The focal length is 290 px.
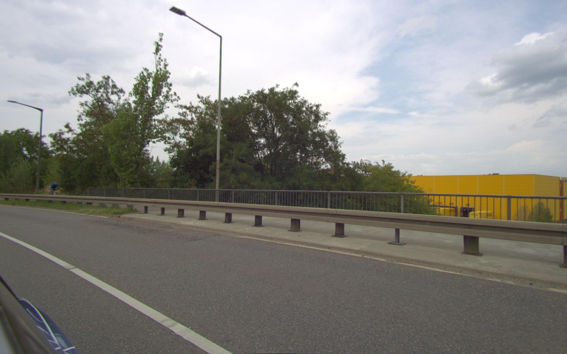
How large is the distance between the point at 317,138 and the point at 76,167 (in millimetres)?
20575

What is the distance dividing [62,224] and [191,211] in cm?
438

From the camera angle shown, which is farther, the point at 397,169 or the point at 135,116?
the point at 397,169

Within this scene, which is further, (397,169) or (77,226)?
(397,169)

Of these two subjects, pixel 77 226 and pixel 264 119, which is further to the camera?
pixel 264 119

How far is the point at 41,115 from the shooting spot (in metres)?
28.6

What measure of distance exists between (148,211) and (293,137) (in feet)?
29.0

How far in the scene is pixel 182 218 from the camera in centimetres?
1010

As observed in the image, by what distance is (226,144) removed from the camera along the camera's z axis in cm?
1749

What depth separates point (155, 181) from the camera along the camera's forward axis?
29424 millimetres

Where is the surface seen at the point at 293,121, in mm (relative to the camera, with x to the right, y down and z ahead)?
(892, -3312, 18305)

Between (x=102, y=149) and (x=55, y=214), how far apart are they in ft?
44.6

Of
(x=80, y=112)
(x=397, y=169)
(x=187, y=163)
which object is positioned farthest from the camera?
(x=397, y=169)

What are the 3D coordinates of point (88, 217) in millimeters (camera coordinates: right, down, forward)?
(-7780, 1641, 12043)

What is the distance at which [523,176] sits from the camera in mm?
74540

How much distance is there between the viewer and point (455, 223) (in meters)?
5.08

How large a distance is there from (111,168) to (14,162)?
2637 cm

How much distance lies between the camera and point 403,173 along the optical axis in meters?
32.8

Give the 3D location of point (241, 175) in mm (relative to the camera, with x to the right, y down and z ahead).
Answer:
(-1782, -2, 14051)

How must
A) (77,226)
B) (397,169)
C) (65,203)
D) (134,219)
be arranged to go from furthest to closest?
(397,169) > (65,203) > (134,219) > (77,226)

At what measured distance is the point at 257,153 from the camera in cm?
1952

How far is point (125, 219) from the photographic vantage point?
10693 millimetres

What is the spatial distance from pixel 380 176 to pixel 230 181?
18.9m
